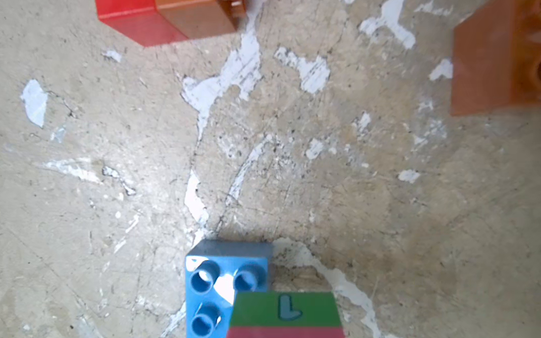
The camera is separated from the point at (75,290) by 15.4 centimetres.
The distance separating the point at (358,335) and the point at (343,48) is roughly 11.2 centimetres.
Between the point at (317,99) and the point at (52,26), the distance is 11.3 centimetres.
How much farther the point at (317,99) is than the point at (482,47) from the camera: 2.8 centimetres.
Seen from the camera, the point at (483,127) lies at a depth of 13.2 centimetres.
